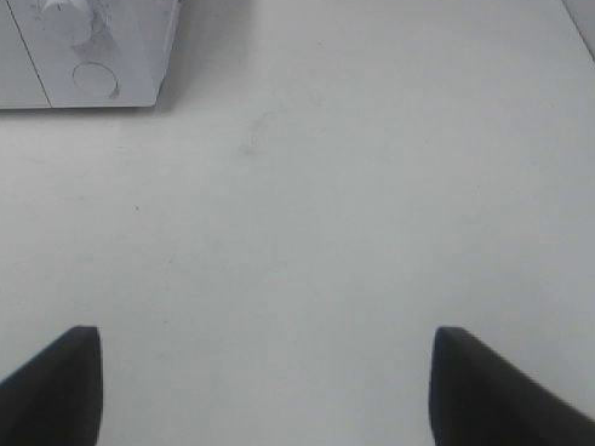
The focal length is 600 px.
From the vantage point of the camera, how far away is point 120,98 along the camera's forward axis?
1.665 ft

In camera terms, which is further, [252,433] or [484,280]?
[484,280]

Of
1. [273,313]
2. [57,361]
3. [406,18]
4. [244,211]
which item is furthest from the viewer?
[406,18]

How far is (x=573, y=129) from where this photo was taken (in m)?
0.516

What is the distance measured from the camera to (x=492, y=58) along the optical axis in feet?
1.894

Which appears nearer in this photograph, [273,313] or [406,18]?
[273,313]

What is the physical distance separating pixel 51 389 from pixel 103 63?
0.435 metres

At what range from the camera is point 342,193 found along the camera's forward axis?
47.0 centimetres

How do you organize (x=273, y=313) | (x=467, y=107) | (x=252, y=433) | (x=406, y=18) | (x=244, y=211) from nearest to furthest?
(x=252, y=433) < (x=273, y=313) < (x=244, y=211) < (x=467, y=107) < (x=406, y=18)

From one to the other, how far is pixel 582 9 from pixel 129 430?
0.554 m

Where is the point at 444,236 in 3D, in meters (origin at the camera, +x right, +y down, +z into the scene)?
(0.106, 0.010, 0.444)

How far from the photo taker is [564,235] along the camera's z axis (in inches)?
17.54

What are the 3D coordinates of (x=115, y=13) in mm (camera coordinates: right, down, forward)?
(-136, -156, 445)

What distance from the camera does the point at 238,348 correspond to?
389 millimetres

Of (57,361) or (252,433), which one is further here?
(252,433)

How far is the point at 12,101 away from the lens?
20.02 inches

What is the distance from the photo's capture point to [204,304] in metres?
0.409

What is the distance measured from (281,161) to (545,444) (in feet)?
1.378

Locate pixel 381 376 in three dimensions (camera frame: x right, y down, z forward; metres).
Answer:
(0.051, 0.094, 0.377)

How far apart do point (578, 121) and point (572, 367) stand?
23.2 centimetres

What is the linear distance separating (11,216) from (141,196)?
3.91 inches

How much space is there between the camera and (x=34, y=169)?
0.491m

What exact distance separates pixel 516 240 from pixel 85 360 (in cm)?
38.9
